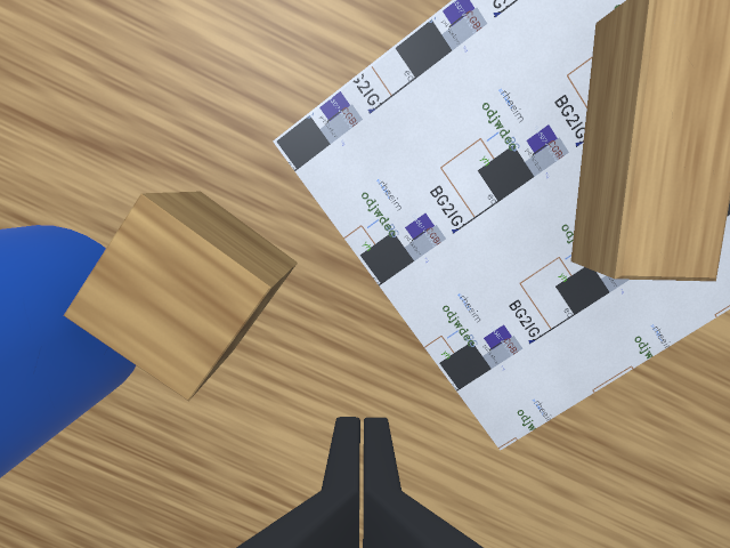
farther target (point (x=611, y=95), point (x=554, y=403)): point (x=554, y=403)
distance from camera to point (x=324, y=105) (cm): 16.4
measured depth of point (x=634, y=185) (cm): 13.2
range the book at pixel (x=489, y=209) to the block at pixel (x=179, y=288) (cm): 11.1
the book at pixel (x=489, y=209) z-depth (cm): 16.9
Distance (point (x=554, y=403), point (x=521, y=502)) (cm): 6.6
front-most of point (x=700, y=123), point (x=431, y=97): point (x=700, y=123)
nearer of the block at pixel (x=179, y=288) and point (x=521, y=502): block at pixel (x=179, y=288)
